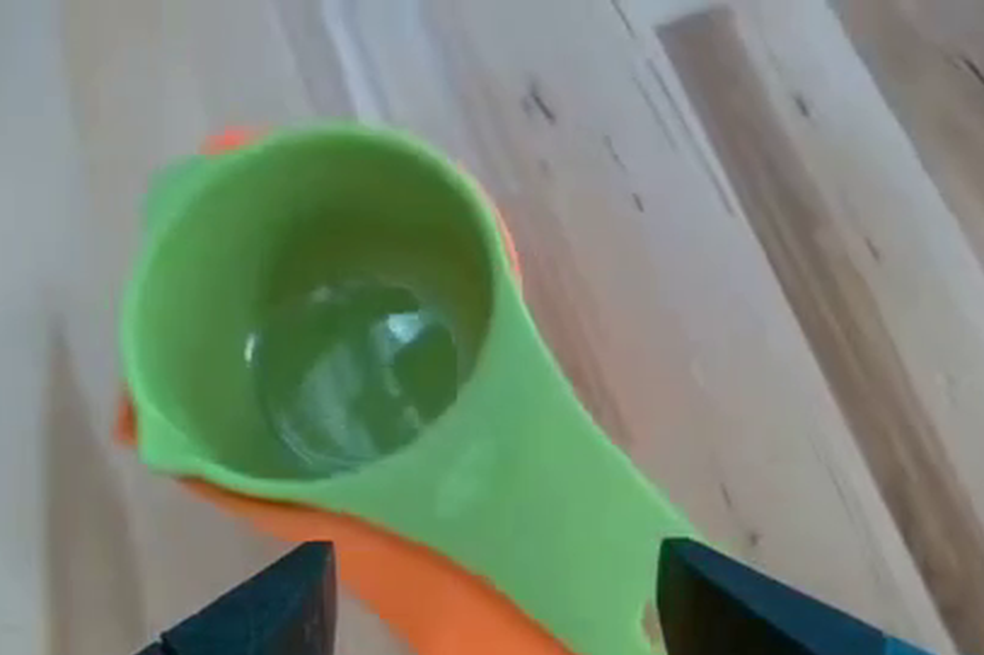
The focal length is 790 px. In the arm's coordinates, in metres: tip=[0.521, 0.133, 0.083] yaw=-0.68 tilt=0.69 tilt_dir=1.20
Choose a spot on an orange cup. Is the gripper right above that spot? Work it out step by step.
Orange cup: at (467, 653)
Where the gripper would land: (533, 592)
Error right in the image: about -0.012 m
Error up in the image: about -0.010 m
Image right, in the arm's axes = (cos(yaw), sin(yaw)) = (cos(-0.68), sin(-0.68)) = (0.778, -0.629)
Image up, in the arm's axes = (-sin(yaw), cos(yaw)) = (0.629, 0.778)
Move = error right * image right + error up * image up = -0.012 * (0.778, -0.629) + (-0.010) * (0.629, 0.778) = (-0.016, 0.000) m
New position = tip + move = (0.521, 0.133) + (-0.016, 0.000) = (0.505, 0.133) m
Distance to move = sqrt((-0.016)^2 + 0.000^2) = 0.016 m
Lined up (within 0.02 m)? 0.016 < 0.02, so yes
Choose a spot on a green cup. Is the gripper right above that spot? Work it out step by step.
Green cup: at (322, 339)
Where the gripper would land: (533, 592)
Error right in the image: about -0.057 m
Error up in the image: about 0.069 m
Image right, in the arm's axes = (cos(yaw), sin(yaw)) = (cos(-0.68), sin(-0.68)) = (0.778, -0.629)
Image up, in the arm's axes = (-sin(yaw), cos(yaw)) = (0.629, 0.778)
Move = error right * image right + error up * image up = -0.057 * (0.778, -0.629) + 0.069 * (0.629, 0.778) = (-0.001, 0.090) m
New position = tip + move = (0.521, 0.133) + (-0.001, 0.090) = (0.520, 0.223) m
Distance to move = sqrt((-0.001)^2 + 0.090^2) = 0.090 m
Lined up (within 0.02 m)? 0.090 >= 0.02, so no
